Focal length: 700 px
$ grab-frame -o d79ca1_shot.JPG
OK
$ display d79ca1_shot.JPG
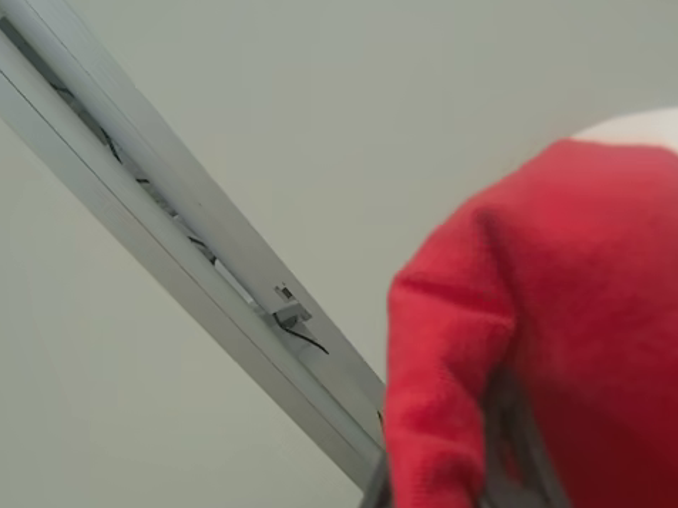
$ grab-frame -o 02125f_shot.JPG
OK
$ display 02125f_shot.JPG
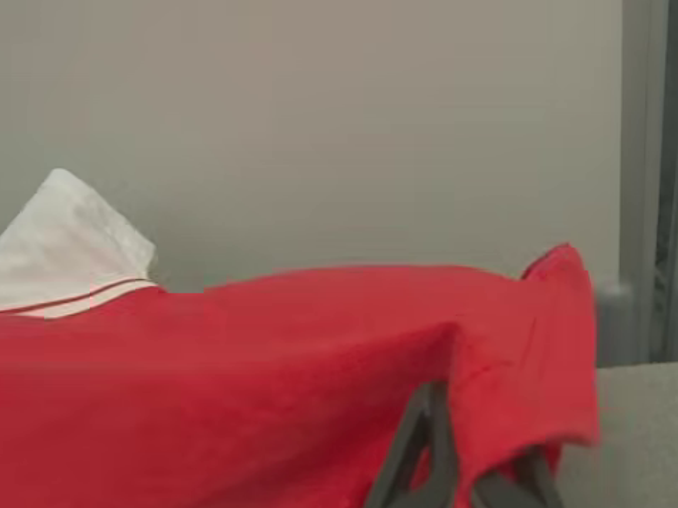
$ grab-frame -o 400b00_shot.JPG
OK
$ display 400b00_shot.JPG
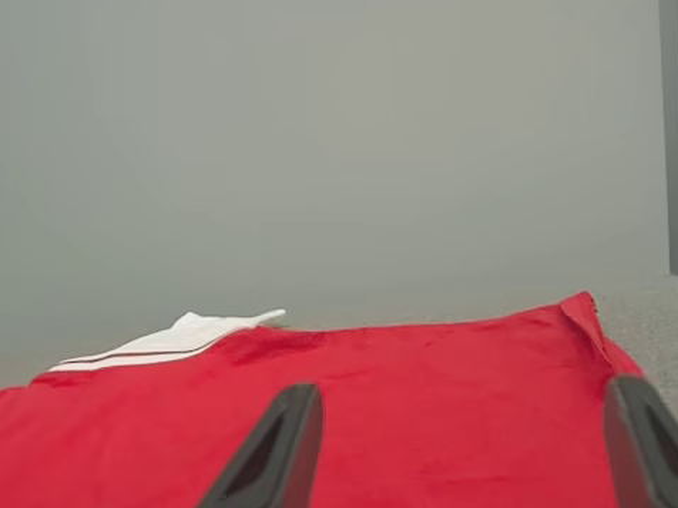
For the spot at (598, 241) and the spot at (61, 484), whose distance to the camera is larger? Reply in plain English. The more distant is the spot at (598, 241).
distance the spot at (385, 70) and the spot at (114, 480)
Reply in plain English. Looks like 53.0 centimetres.
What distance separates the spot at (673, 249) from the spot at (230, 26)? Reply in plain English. ~53.9 centimetres
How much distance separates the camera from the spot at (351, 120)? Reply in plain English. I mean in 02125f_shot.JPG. Roughly 55.1 centimetres from the viewpoint.
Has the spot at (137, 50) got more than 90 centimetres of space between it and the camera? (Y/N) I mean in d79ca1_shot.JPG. N
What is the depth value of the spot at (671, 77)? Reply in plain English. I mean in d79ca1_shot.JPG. The depth is 57.5 centimetres.
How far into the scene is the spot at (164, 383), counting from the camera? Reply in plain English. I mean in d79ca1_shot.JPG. Maybe 52.0 centimetres.
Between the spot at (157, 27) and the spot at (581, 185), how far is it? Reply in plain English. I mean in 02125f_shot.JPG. It comes to 33.2 centimetres.
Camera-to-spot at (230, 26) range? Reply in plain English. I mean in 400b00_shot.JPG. I'd estimate 79.7 centimetres.
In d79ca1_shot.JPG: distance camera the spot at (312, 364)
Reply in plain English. Around 54.5 centimetres.
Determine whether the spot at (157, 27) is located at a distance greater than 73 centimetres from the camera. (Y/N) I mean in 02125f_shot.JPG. N
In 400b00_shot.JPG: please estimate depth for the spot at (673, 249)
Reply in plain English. Its depth is about 75.6 centimetres.
